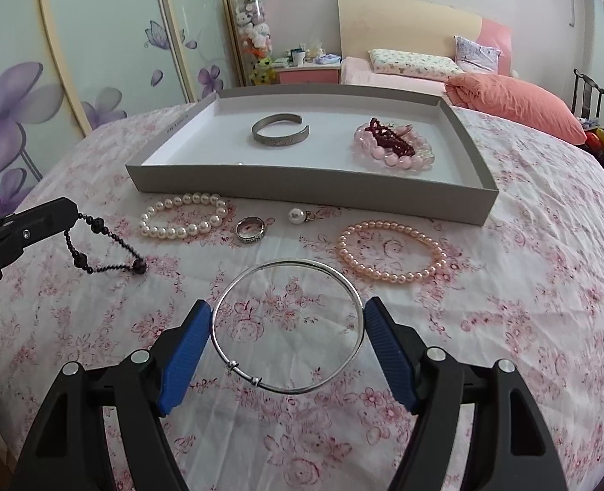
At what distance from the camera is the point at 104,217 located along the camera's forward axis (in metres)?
0.22

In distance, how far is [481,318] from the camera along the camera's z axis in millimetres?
127

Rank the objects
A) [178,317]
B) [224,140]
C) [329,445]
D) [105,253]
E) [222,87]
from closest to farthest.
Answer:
1. [329,445]
2. [178,317]
3. [105,253]
4. [224,140]
5. [222,87]

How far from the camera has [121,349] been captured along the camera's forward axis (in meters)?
0.13

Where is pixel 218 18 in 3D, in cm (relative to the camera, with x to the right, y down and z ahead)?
(-61.6, -172.9, 136.5)

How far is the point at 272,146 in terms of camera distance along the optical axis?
0.26 metres

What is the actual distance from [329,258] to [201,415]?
120mm

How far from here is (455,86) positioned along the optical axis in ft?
3.35

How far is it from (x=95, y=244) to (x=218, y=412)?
194mm

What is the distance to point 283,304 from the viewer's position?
0.15 metres

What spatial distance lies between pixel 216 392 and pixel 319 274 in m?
0.09

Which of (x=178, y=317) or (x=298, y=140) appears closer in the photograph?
(x=178, y=317)

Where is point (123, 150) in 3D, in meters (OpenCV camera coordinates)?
(-0.276, -0.146, 0.321)

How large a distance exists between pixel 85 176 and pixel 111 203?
0.467 ft

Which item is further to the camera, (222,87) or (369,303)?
(222,87)

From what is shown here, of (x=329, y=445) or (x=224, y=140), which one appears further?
(x=224, y=140)

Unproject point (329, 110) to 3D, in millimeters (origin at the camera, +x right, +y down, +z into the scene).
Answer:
(37, -175, 309)

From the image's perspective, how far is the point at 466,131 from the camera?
0.20 metres

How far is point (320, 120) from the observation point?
0.962 ft

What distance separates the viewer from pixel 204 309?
0.11 metres

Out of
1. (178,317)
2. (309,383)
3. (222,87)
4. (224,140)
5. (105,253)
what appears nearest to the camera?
(309,383)

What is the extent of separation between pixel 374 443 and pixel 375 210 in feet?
0.50

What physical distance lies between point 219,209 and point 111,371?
0.15m
